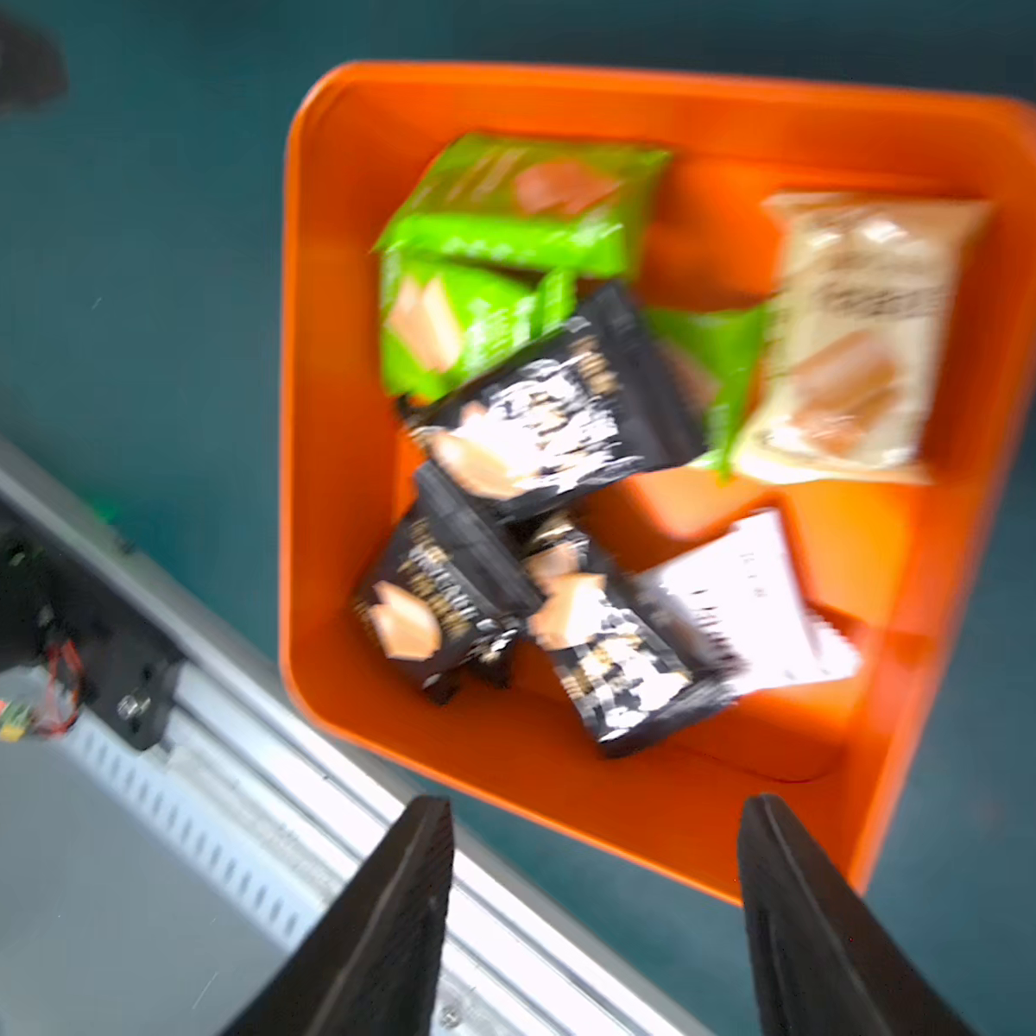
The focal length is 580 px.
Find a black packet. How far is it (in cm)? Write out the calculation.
Pixel: (578, 415)
Edge pixels: (456, 479), (668, 362)
Size in the image = sqrt((668 - 456)^2 + (479 - 362)^2) = 242 px
Real size: about 7.3 cm
Distance from the camera = focal length * real size / size in the image = 580 * 7.3 / 242 = 17.5 cm
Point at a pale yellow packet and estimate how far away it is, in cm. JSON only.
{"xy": [871, 253], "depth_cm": 15.1}
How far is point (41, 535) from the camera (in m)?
0.296
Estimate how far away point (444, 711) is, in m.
0.210
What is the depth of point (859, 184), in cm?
16.0
